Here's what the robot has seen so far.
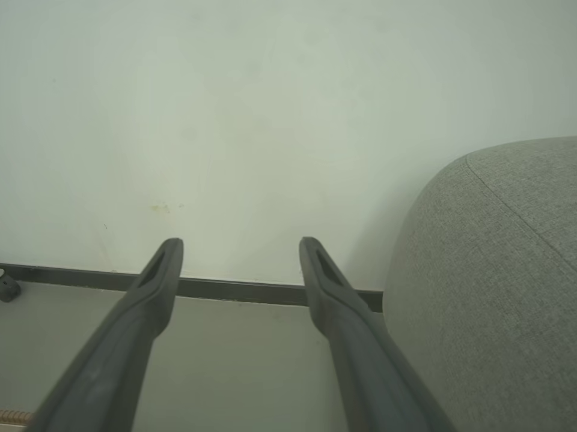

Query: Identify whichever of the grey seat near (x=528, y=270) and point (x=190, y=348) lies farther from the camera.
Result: Point (x=190, y=348) is more distant.
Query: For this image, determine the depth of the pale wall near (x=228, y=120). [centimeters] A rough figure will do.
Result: The camera is 39 cm from the pale wall near (x=228, y=120).
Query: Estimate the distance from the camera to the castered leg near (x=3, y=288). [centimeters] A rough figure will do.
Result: 56 cm from the camera.
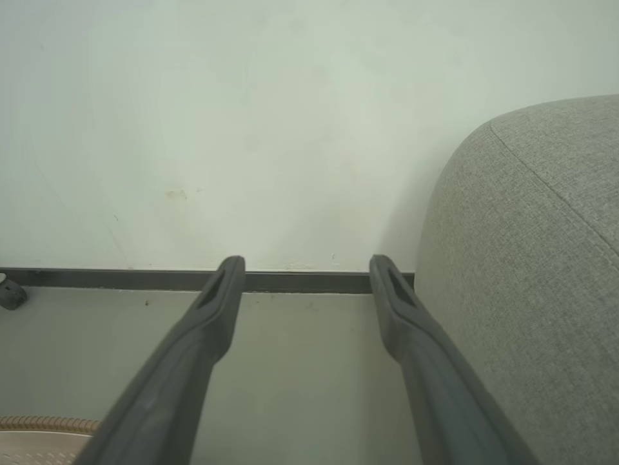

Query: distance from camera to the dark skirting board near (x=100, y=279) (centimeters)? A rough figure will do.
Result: The camera is 64 cm from the dark skirting board near (x=100, y=279).
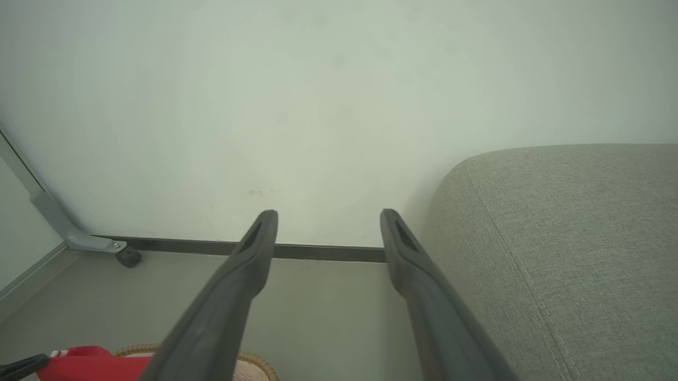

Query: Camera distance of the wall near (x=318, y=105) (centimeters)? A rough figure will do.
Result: It's 44 cm away.
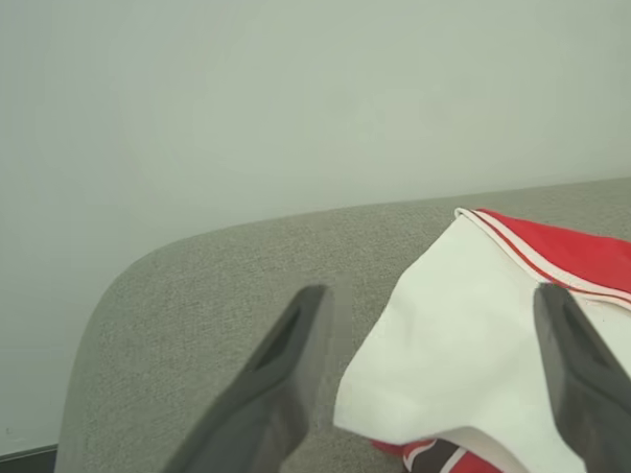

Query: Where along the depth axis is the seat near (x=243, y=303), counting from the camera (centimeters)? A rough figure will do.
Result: 30 cm, roughly.
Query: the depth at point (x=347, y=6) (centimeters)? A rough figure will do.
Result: About 38 cm from the camera.
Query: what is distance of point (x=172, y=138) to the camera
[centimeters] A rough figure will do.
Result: 42 cm from the camera.
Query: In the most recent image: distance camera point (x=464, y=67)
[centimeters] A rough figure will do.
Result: I'd say 40 cm.
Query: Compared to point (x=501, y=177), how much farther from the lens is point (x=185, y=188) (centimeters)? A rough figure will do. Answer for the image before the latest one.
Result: The gap is 30 cm.
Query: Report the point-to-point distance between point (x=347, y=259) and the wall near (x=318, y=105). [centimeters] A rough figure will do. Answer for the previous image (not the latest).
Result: The distance is about 37 cm.
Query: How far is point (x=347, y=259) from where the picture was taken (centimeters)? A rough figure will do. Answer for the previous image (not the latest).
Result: Depth: 65 cm.
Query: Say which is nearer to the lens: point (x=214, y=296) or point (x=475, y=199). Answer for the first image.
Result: Point (x=475, y=199) is nearer.
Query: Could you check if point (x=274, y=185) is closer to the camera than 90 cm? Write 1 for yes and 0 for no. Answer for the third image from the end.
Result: 1
